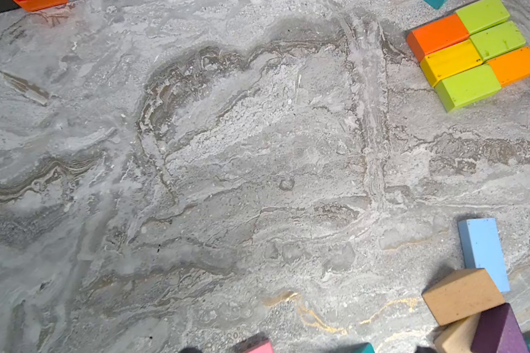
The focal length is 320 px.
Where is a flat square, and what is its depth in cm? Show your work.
Location: (473, 51)
Edge pixels: (424, 73), (476, 49)
Size in the image = √((476 - 424)² + (73 - 49)²) = 57 px
Physical size ≈ 6.1 cm
Depth = focal length · physical size / size in the image = 320 · 6.1 / 57 = 34.2 cm
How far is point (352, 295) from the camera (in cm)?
27.2
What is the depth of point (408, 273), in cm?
28.3
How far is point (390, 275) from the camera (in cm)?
28.0
